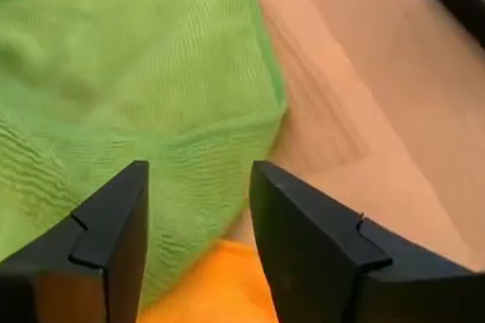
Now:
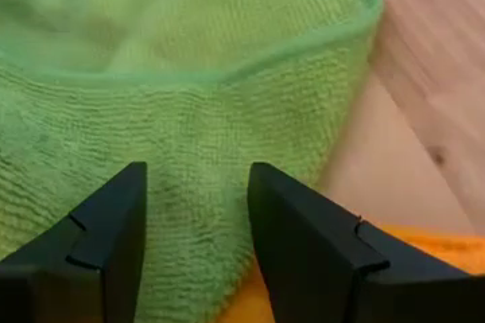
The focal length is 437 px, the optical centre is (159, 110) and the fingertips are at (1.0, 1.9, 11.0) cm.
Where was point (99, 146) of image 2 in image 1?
[79, 176]
